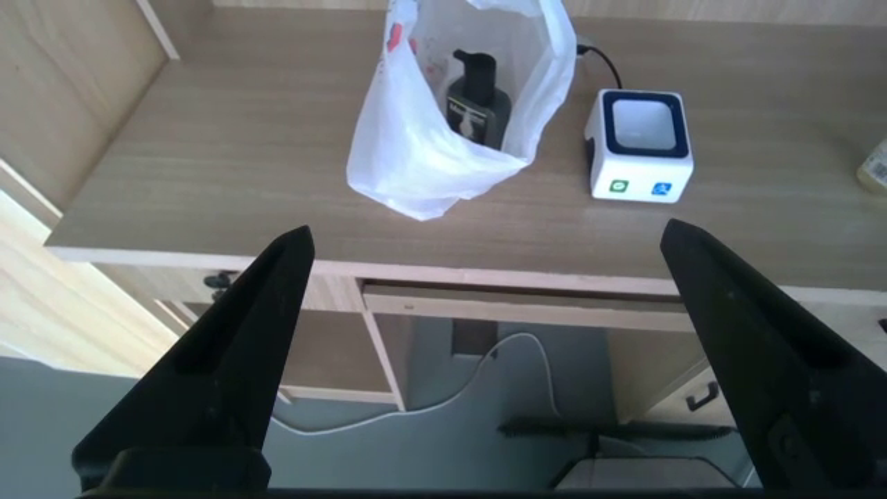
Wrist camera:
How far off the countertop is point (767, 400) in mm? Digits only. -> 300
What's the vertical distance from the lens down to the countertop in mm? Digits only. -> 387
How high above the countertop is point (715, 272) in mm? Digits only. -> 299
